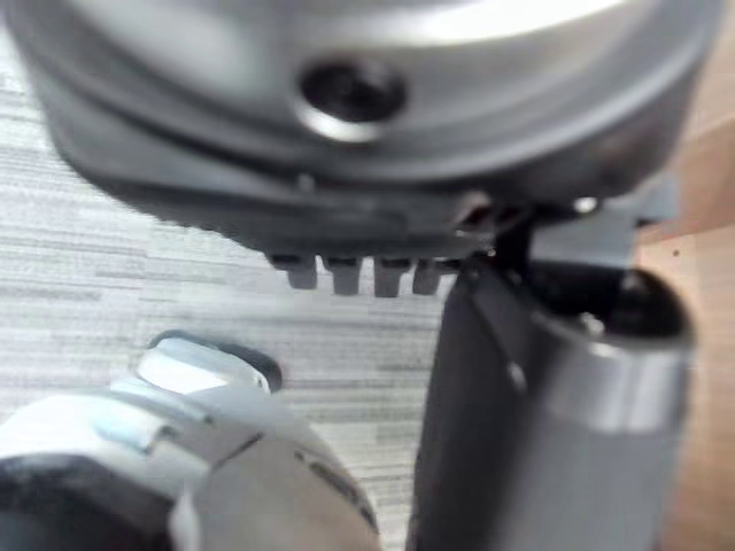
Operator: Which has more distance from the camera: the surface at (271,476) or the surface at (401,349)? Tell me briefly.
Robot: the surface at (401,349)
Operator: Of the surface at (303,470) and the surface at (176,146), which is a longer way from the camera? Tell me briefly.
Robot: The surface at (303,470) is the more distant one.
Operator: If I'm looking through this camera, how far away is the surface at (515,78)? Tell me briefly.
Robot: The camera is 4.0 cm from the surface at (515,78).
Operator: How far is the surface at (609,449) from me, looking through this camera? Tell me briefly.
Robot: Looks like 4.1 cm.
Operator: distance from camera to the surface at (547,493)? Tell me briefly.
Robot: That's 4.5 cm.
